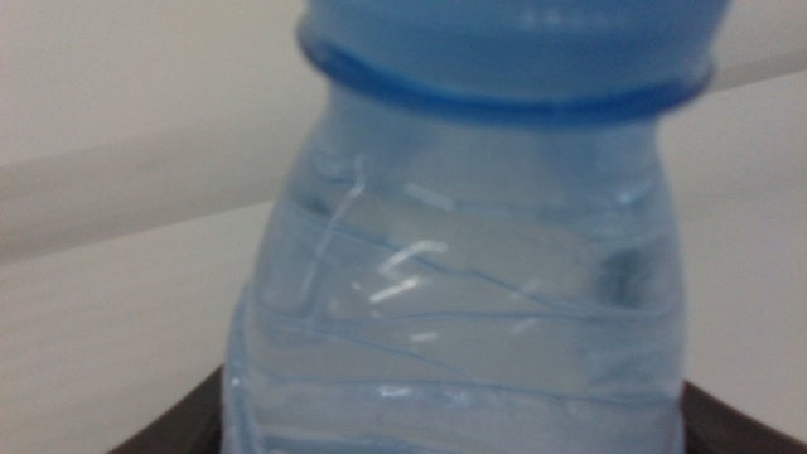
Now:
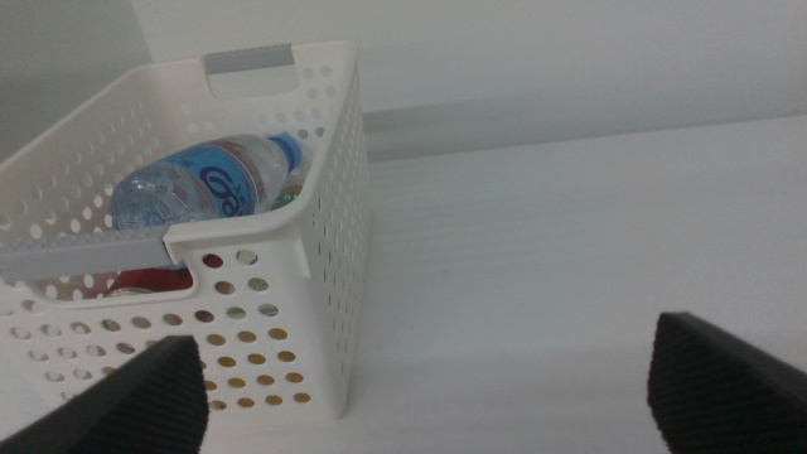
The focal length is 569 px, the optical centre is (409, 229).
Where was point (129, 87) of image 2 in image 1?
out of view
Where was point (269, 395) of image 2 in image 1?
out of view
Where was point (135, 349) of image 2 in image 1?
out of view
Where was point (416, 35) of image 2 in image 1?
out of view
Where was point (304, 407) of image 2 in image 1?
out of view
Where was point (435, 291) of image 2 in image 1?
out of view
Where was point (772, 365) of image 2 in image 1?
on the gripper
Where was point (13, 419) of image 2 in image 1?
out of view
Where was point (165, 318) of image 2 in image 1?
out of view
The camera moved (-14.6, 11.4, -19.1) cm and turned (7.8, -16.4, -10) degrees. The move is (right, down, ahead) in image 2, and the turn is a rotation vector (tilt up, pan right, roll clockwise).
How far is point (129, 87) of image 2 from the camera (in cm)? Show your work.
Same point in image 1: out of view, so can't triangulate
Estimated depth ~ 42.5 cm
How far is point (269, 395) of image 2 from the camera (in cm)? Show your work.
Same point in image 1: out of view, so can't triangulate
Estimated depth ~ 31.3 cm
